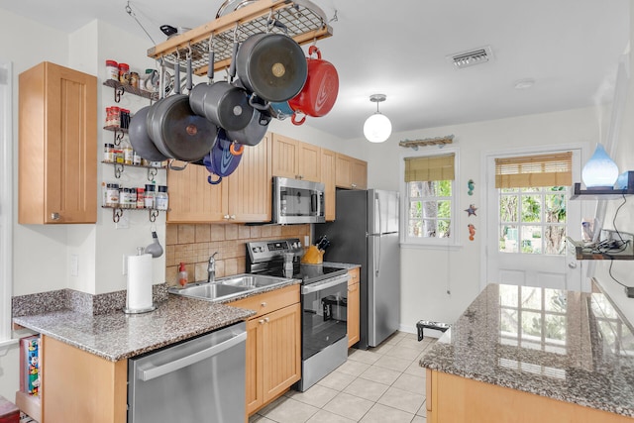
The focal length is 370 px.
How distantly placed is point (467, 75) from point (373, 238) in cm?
183

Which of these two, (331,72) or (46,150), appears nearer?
(331,72)

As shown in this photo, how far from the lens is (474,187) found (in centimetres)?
416

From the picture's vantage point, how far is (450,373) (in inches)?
50.5

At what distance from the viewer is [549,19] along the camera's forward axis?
2.04 metres

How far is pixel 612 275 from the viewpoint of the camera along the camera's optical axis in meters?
2.26

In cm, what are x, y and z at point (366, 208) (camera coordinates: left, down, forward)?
(-53, -3, 400)

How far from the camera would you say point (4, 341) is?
6.37 ft

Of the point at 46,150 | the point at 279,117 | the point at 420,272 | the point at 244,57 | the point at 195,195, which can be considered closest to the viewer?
the point at 244,57

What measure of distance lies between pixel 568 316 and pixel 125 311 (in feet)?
7.87

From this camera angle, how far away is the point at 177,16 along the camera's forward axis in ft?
6.64

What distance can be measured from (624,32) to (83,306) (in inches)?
136

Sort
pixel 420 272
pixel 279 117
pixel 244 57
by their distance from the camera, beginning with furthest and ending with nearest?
pixel 420 272, pixel 279 117, pixel 244 57

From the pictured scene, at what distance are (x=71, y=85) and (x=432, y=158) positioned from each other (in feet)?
11.9

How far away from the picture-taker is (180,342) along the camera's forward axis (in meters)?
1.75

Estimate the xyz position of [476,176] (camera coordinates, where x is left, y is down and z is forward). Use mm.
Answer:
(-1783, -386, 4152)

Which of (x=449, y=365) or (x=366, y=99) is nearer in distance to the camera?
(x=449, y=365)

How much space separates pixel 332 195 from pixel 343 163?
0.45 metres

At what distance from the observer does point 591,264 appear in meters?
3.03

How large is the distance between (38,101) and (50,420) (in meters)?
1.59

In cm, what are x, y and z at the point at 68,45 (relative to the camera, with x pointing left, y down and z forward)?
(148, -99, 222)

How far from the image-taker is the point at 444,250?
433 cm

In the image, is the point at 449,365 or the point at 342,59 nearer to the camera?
the point at 449,365
